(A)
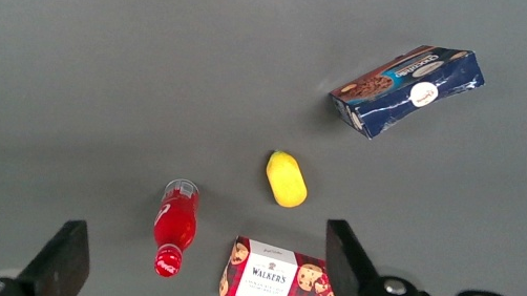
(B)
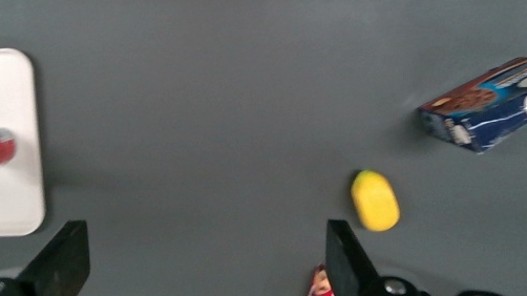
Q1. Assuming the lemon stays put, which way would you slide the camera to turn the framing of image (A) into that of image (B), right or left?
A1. left

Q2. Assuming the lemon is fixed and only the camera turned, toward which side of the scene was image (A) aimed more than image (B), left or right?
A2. right

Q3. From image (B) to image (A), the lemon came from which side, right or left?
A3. right

